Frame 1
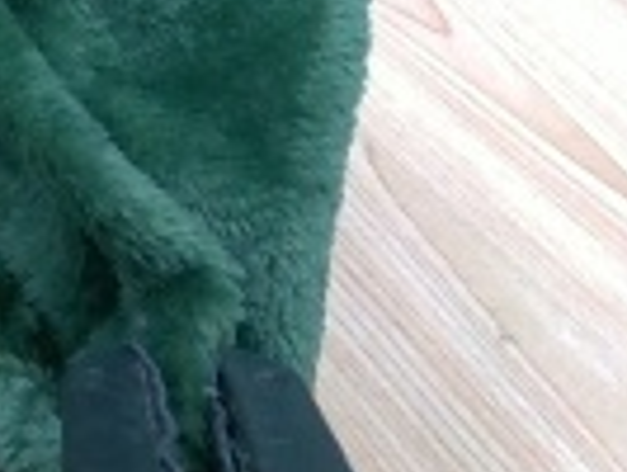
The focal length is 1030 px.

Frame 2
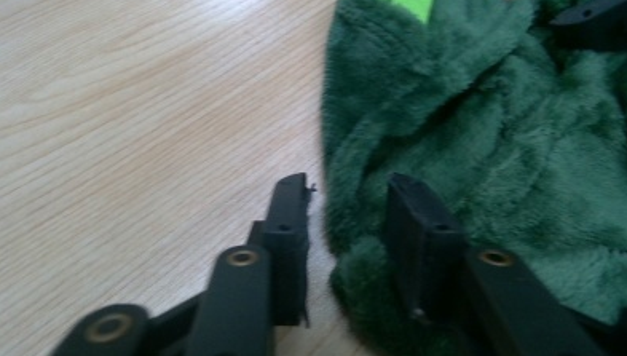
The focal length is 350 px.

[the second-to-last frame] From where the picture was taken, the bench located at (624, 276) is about 0.26 m away.
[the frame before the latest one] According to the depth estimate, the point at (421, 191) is 0.26 m from the camera.
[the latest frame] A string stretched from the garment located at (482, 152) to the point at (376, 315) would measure 0.06 m.
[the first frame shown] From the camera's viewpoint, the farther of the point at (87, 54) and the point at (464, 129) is the point at (464, 129).
